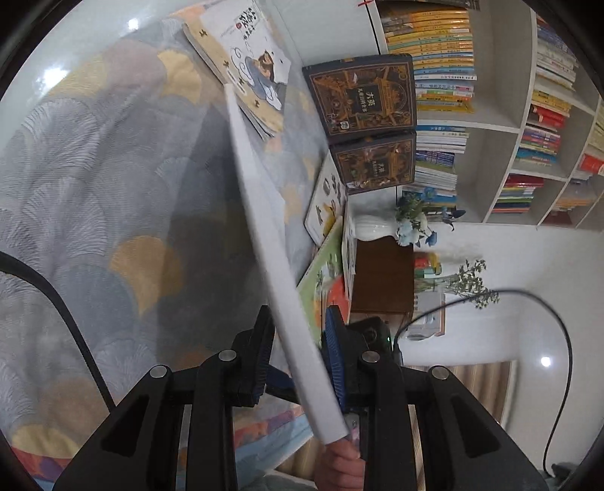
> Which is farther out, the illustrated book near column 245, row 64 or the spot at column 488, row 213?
spot at column 488, row 213
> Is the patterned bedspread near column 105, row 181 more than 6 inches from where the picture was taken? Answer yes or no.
No.
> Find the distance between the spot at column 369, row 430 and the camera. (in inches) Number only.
1.8
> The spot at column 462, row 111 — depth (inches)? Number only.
16.5
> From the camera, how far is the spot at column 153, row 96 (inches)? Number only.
4.1
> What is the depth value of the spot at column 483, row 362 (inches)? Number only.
54.8
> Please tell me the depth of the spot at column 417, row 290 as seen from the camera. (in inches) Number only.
43.8
